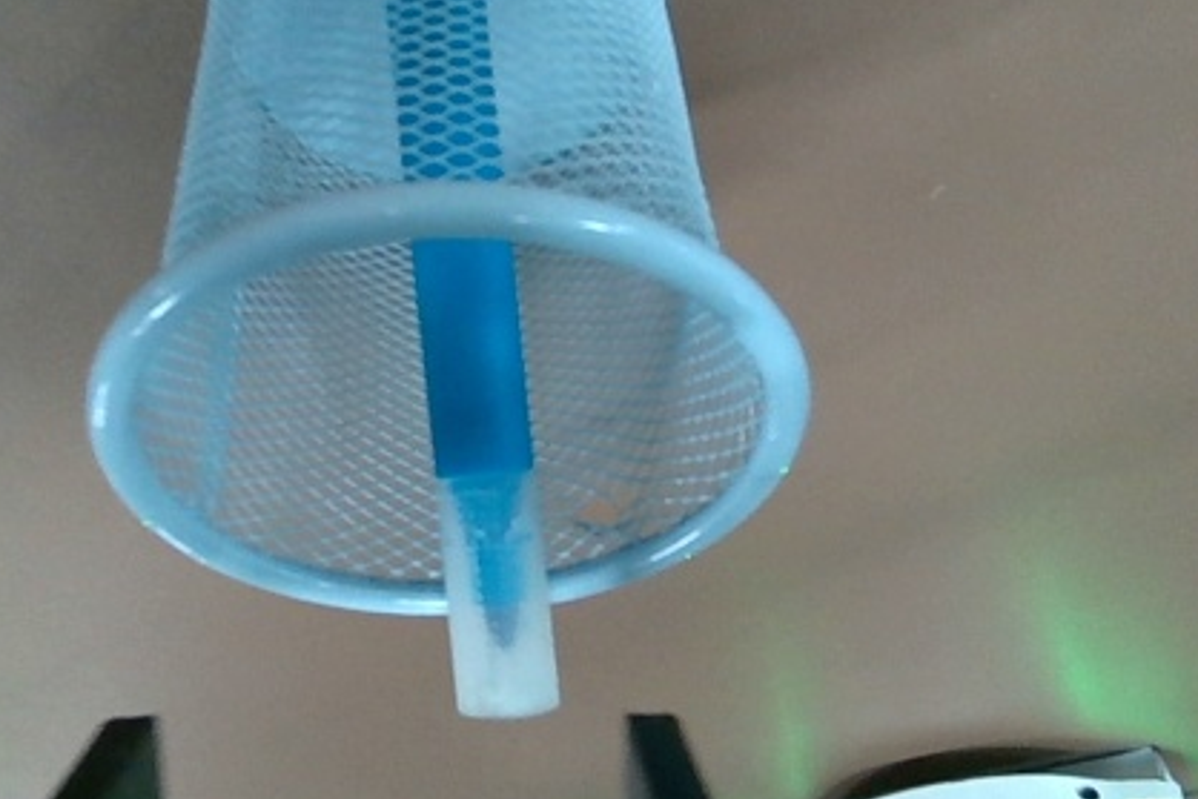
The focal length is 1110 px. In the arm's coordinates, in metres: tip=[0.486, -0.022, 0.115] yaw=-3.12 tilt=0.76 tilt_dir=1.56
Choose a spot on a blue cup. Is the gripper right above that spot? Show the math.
Blue cup: at (445, 95)
Going straight down, the gripper lands at: (400, 611)
Error right in the picture ≈ 0.009 m
Error up in the picture ≈ 0.083 m
Picture right, in the arm's axes = (cos(yaw), sin(yaw)) = (cos(-3.12), sin(-3.12)) = (-1.000, -0.022)
Picture up, in the arm's axes = (-sin(yaw), cos(yaw)) = (0.022, -1.000)
Move = error right * picture right + error up * picture up = 0.009 * (-1.000, -0.022) + 0.083 * (0.022, -1.000) = (-0.007, -0.083) m
Target = tip + move = (0.486, -0.022) + (-0.007, -0.083) = (0.479, -0.105) m
Distance to move = sqrt((-0.007)^2 + (-0.083)^2) = 0.083 m
Lined up (within 0.02 m)? 0.083 >= 0.02, so no
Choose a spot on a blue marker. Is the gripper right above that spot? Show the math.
Blue marker: at (459, 279)
Going straight down, the gripper lands at: (400, 611)
Error right in the picture ≈ 0.010 m
Error up in the picture ≈ 0.047 m
Picture right, in the arm's axes = (cos(yaw), sin(yaw)) = (cos(-3.12), sin(-3.12)) = (-1.000, -0.022)
Picture up, in the arm's axes = (-sin(yaw), cos(yaw)) = (0.022, -1.000)
Move = error right * picture right + error up * picture up = 0.010 * (-1.000, -0.022) + 0.047 * (0.022, -1.000) = (-0.009, -0.047) m
Target = tip + move = (0.486, -0.022) + (-0.009, -0.047) = (0.477, -0.069) m
Distance to move = sqrt((-0.009)^2 + (-0.047)^2) = 0.048 m
Lined up (within 0.02 m)? 0.048 >= 0.02, so no
